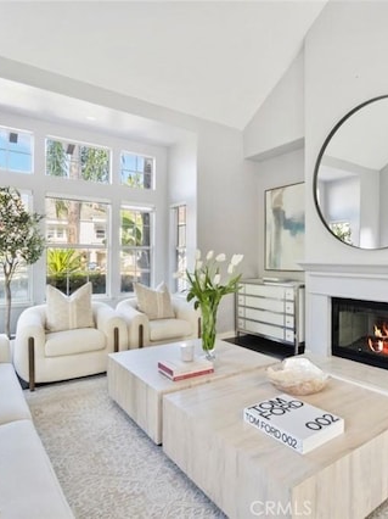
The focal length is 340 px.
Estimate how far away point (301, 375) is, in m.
1.941
